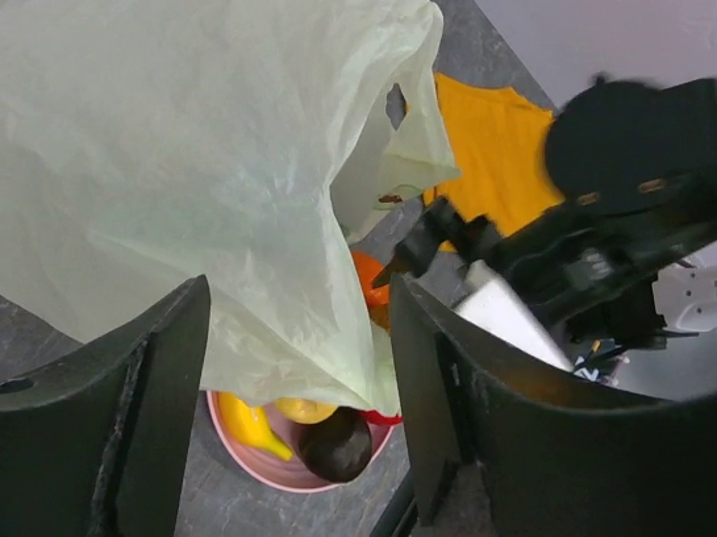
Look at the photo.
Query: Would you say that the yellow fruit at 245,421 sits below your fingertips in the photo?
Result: Yes
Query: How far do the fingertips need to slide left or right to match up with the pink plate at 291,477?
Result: Left: 0.9 cm
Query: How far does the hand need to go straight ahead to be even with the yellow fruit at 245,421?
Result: ~6.3 cm
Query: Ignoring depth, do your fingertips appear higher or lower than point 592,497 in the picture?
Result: Higher
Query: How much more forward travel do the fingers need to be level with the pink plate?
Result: ~3.3 cm
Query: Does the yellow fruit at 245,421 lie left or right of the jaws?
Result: Left
